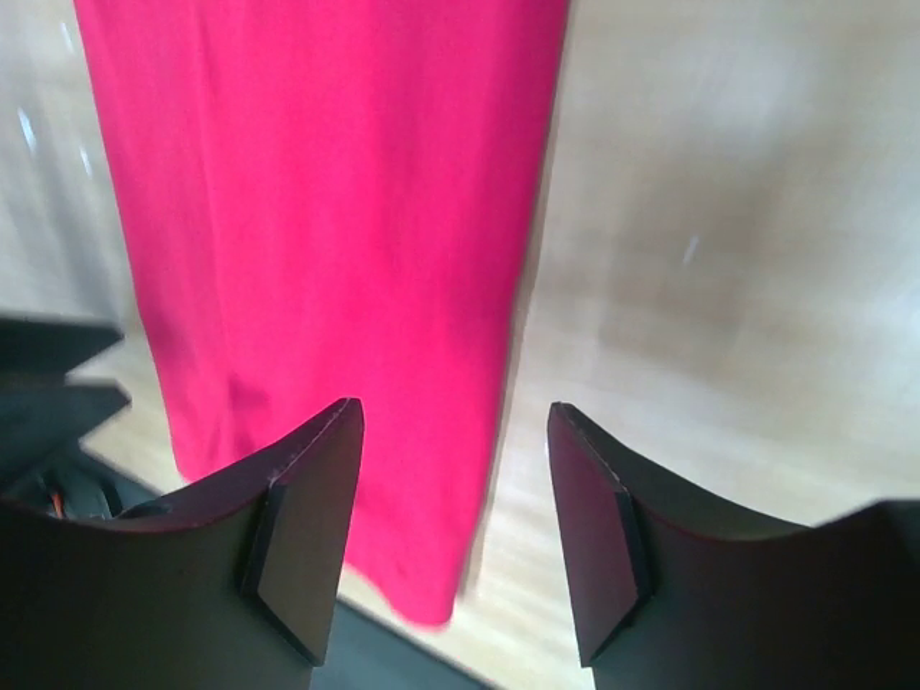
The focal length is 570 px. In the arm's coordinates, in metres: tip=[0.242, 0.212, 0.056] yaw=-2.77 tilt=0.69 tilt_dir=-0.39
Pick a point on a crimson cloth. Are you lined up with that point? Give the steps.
Crimson cloth: pixel (324, 161)
Where the gripper would land if lowered vertically: (523, 353)
Gap right in the picture ≈ -0.074 m
Gap up in the picture ≈ 0.057 m
Picture right, in the arm's axes = (cos(yaw), sin(yaw)) = (cos(-2.77), sin(-2.77)) = (-0.932, -0.363)
Picture up, in the arm's axes = (-sin(yaw), cos(yaw)) = (0.363, -0.932)
Move = gap right · picture right + gap up · picture up = -0.074 · (-0.932, -0.363) + 0.057 · (0.363, -0.932) = (0.090, -0.026) m
Goal = tip + move = (0.242, 0.212) + (0.090, -0.026) = (0.332, 0.186) m
Length of the move = √(0.090² + (-0.026)²) = 0.094 m
Lined up (within 0.02 m)? 0.094 ≥ 0.02, so no
